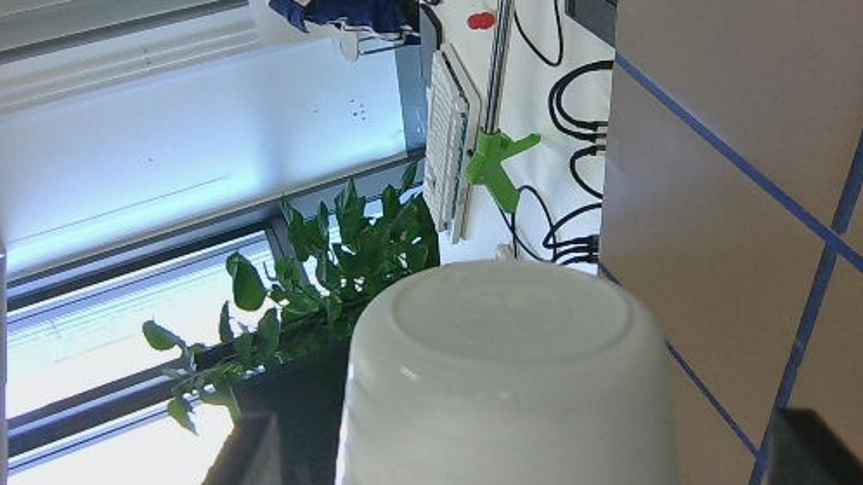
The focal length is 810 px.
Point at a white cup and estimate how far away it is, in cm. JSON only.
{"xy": [508, 425], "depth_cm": 12.3}
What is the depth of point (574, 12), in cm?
79.5
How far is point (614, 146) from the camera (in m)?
0.703
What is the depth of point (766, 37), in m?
0.486
